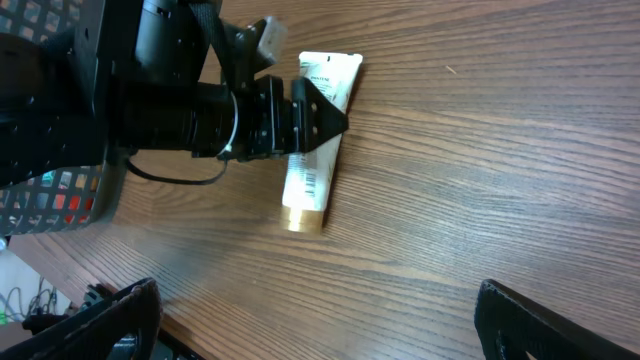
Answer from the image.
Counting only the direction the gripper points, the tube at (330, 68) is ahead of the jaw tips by 13 in.
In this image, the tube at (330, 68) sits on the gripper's right.
